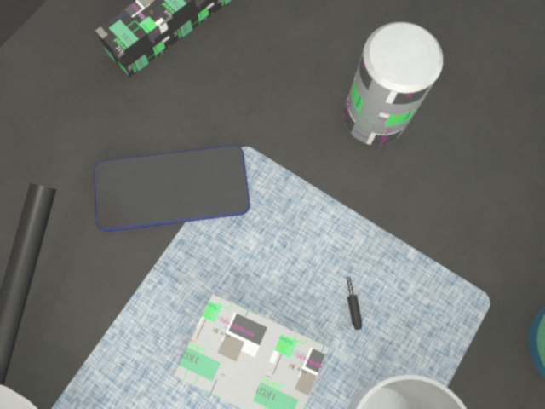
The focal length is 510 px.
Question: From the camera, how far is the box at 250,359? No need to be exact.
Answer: 0.43 m

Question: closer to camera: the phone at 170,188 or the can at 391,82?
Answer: The can

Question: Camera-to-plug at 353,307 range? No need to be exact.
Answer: 0.47 m

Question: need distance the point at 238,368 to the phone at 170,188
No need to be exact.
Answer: 0.19 m

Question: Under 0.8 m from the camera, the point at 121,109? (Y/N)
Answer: Y

